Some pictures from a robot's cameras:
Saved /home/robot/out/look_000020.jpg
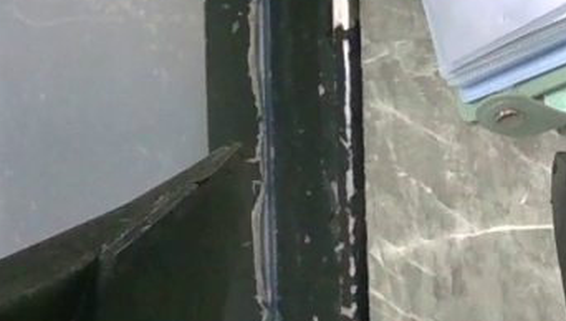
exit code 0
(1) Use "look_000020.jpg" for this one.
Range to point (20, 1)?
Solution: 65.7 cm.
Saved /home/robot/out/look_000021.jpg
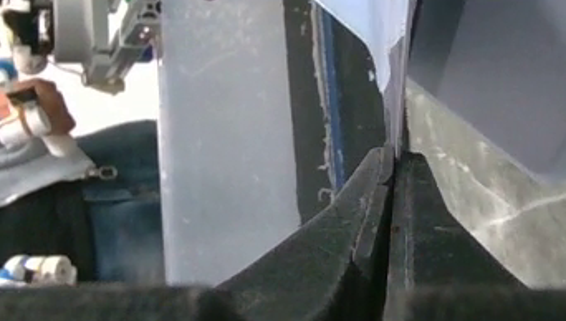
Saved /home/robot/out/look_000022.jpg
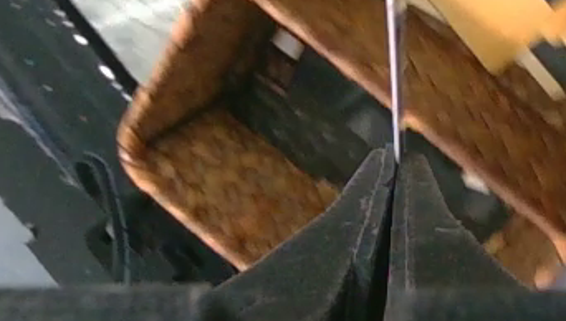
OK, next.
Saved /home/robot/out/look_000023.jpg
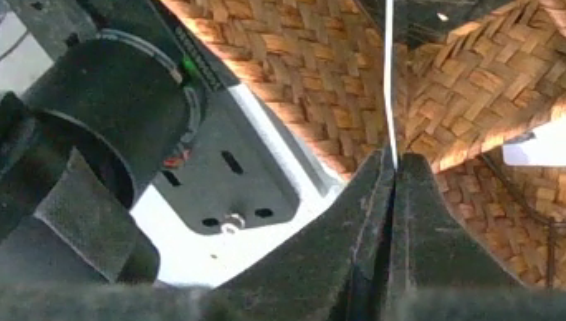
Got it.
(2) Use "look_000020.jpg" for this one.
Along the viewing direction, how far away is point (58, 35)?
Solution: 60.1 cm.
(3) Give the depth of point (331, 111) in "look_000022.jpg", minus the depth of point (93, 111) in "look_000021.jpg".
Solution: -91.7 cm.
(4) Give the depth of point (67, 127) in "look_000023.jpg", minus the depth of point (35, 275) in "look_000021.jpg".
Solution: -73.6 cm.
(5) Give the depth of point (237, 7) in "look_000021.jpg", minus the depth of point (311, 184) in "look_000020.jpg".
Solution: 13.2 cm.
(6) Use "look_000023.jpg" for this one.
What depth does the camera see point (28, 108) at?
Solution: 28.3 cm.
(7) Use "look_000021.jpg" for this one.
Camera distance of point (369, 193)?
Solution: 11.7 cm.
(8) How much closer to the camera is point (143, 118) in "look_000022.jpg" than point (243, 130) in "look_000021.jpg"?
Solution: 22.6 cm.
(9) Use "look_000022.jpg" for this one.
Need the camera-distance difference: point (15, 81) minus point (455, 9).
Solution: 12.8 cm.
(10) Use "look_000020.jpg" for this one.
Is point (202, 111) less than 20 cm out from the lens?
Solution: No.
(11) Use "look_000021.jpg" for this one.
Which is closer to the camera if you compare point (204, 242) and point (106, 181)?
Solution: Point (204, 242).
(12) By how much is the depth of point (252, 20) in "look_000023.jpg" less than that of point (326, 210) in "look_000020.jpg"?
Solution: 13.3 cm.
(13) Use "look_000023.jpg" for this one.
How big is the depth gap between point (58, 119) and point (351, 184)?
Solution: 16.4 cm.
